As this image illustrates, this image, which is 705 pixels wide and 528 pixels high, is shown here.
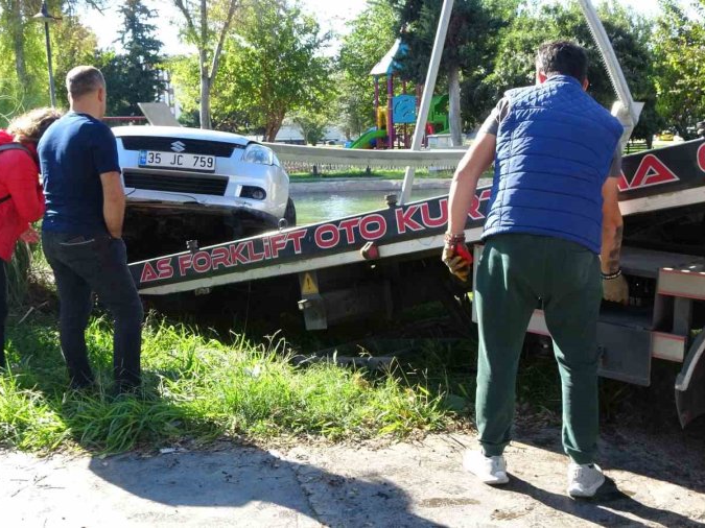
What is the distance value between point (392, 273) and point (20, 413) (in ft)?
7.93

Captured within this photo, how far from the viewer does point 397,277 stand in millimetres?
5508

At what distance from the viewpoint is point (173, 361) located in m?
5.12

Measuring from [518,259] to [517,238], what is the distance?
80 millimetres

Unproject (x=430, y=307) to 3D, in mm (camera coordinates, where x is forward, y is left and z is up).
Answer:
(6437, -607, -336)

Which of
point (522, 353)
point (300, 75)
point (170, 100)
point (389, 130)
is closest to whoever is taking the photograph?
point (522, 353)

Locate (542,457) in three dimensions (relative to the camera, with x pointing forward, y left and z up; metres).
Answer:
(3.83, -0.88, -0.90)

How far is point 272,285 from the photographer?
19.6ft

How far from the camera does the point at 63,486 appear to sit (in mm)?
3540

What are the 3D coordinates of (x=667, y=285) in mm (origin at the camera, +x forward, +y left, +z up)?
(3609, -1376, -93)

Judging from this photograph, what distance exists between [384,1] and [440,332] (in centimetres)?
3346

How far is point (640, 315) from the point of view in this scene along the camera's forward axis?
153 inches

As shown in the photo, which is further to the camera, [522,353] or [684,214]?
[522,353]

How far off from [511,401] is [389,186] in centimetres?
2279

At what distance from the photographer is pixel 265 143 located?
5.46 m

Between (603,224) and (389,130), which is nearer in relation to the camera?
(603,224)

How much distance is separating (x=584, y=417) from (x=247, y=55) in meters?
42.7

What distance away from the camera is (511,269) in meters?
3.19

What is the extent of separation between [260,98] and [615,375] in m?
43.4

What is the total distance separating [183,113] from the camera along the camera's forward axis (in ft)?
204

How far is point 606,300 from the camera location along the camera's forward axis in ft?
13.0

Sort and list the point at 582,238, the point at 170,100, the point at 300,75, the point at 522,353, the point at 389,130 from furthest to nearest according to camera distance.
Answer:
the point at 170,100 → the point at 300,75 → the point at 389,130 → the point at 522,353 → the point at 582,238

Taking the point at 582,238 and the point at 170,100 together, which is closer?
the point at 582,238
